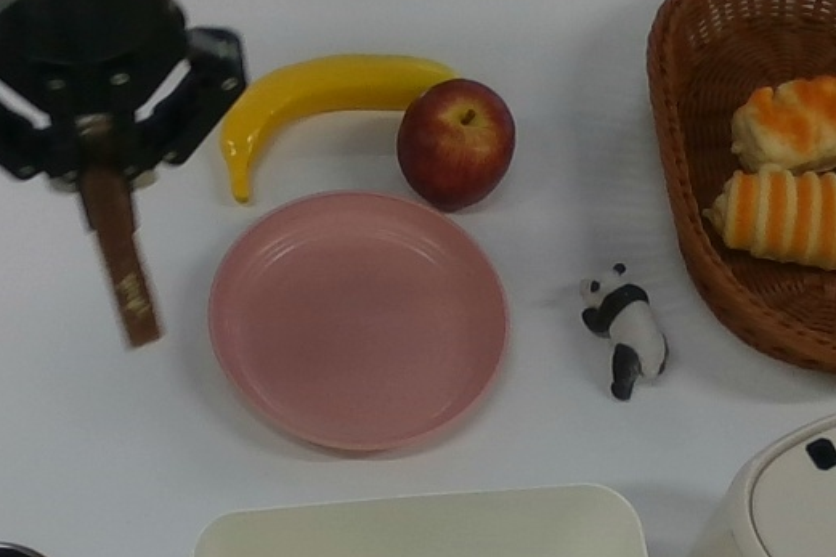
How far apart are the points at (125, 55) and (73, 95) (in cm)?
3.0
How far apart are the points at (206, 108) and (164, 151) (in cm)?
3.0
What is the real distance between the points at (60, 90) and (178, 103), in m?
0.067
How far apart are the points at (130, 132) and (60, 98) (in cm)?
3.6
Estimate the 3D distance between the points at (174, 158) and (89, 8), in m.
0.110
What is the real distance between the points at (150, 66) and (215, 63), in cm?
2.8
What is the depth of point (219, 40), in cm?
58.1
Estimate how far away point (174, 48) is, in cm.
56.3
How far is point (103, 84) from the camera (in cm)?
57.5
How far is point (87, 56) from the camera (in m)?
0.528
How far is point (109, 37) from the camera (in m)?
0.524
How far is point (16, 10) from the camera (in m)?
0.512
